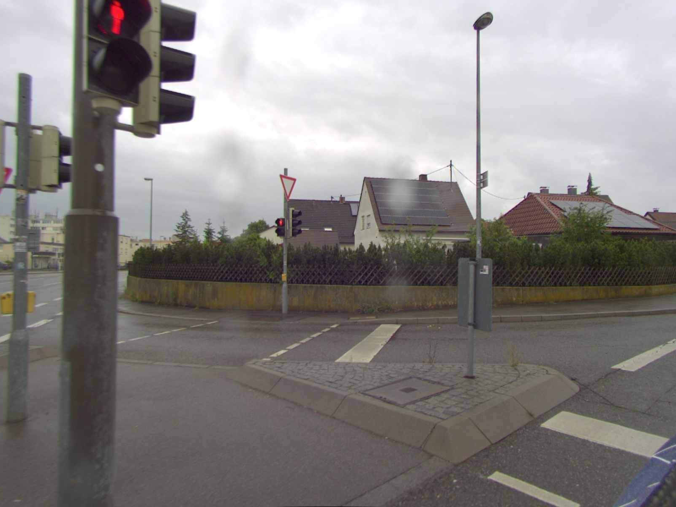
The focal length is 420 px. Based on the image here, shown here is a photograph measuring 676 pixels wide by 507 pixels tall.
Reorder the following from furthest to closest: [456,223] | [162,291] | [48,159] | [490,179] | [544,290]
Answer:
[456,223] → [162,291] → [544,290] → [490,179] → [48,159]

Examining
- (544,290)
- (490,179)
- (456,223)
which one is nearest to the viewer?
(490,179)

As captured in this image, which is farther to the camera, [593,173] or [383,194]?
[593,173]

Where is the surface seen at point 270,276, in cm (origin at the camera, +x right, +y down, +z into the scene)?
(-218, 72, 1342)

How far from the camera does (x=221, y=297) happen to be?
46.0ft

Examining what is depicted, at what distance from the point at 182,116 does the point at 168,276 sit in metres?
14.8

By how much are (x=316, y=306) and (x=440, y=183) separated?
29.8 m

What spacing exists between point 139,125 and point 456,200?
38.2m

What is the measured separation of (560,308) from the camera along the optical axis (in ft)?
41.3

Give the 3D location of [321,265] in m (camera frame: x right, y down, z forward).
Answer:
(-0.51, 0.38, 13.05)

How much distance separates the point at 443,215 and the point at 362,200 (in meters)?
7.61

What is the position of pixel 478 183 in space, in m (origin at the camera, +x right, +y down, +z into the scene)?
(3.98, -1.91, 11.90)

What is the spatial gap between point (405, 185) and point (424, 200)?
7.58 feet

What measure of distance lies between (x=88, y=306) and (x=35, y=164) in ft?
45.0

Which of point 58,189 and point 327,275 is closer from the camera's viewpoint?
point 58,189

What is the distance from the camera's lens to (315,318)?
1117cm

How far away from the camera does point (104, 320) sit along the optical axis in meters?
12.0

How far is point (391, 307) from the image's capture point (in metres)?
12.3

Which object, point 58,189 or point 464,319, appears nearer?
point 58,189

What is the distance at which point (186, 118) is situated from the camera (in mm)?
2861

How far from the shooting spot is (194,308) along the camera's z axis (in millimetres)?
14297

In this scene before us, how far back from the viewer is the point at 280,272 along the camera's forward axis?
13.4 meters

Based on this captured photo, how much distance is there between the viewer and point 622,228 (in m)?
22.7
